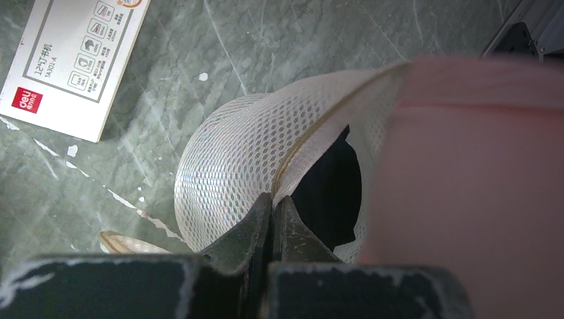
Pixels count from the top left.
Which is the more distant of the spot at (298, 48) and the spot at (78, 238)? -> Probably the spot at (298, 48).
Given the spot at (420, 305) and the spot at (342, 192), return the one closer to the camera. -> I'd say the spot at (420, 305).
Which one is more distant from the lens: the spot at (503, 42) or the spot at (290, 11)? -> Looks like the spot at (503, 42).
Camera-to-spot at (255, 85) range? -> I'd estimate 28.4 cm.
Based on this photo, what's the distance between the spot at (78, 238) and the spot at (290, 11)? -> They're about 25.8 cm apart.
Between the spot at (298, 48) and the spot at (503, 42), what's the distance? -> 29.5 cm
